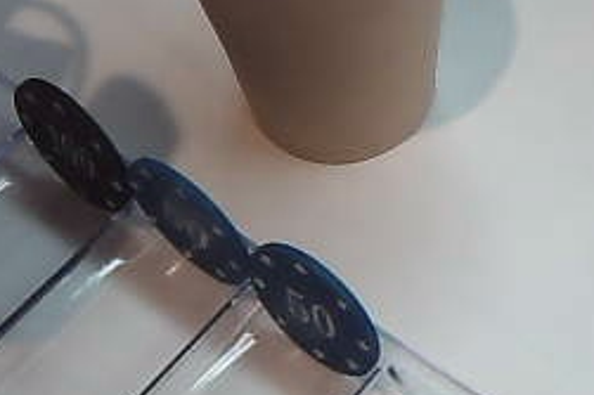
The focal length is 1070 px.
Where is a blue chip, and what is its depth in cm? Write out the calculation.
Location: (311, 303)
Endpoints: (256, 250), (373, 367)
Apparent span = sqrt((373 - 256)^2 + (367 - 250)^2) = 165 px
Physical span: about 3.7 cm
Distance from the camera = focal length * physical span / apparent span = 1070 * 3.7 / 165 = 24.0 cm
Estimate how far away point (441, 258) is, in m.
0.278
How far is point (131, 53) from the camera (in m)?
0.315
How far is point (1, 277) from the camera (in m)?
0.282
